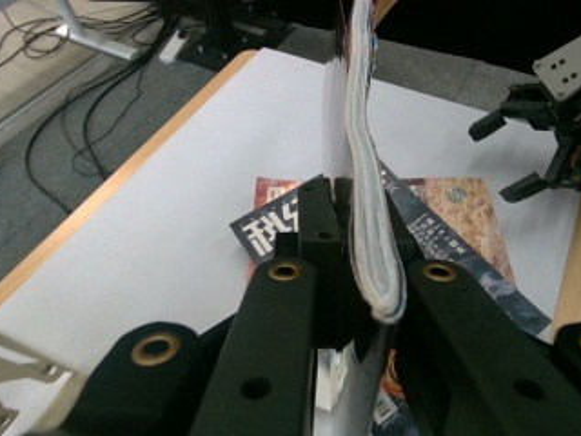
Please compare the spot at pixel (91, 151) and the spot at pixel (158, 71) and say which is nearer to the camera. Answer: spot at pixel (91, 151)
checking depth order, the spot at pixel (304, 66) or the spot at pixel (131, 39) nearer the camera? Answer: spot at pixel (304, 66)
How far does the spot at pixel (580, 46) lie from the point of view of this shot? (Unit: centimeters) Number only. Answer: 33
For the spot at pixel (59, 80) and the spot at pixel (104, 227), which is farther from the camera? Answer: spot at pixel (59, 80)
